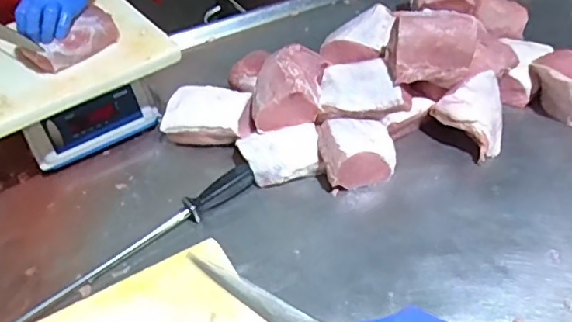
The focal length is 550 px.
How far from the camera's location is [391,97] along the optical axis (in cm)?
91.3

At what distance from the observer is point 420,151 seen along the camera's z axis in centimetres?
95.2

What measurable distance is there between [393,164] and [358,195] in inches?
3.25

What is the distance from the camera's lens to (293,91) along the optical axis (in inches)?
35.84

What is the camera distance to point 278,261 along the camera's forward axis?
785 millimetres

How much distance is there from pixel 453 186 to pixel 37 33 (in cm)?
71.8

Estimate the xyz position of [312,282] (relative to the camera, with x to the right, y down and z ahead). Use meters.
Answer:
(0.036, 0.166, 0.752)

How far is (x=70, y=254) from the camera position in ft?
2.805

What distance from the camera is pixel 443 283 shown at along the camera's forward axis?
2.431 feet

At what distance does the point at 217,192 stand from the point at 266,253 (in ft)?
0.464

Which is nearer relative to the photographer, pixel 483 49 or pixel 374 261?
pixel 374 261

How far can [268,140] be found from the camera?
92.7cm

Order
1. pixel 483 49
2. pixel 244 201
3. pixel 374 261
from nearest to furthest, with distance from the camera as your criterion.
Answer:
pixel 374 261 < pixel 244 201 < pixel 483 49

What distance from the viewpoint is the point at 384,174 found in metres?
0.888

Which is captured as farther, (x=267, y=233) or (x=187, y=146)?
(x=187, y=146)

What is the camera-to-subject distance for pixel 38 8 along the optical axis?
0.889 metres

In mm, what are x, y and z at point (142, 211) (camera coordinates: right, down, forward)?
(-238, 84, 910)

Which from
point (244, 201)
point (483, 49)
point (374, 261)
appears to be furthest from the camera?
point (483, 49)

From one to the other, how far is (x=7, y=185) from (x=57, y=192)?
101mm

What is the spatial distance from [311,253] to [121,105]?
46.6cm

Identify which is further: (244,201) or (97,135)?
(97,135)

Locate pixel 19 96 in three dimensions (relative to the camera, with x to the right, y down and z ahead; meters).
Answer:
(-0.424, -0.103, 0.876)

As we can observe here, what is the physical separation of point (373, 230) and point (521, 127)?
1.209ft
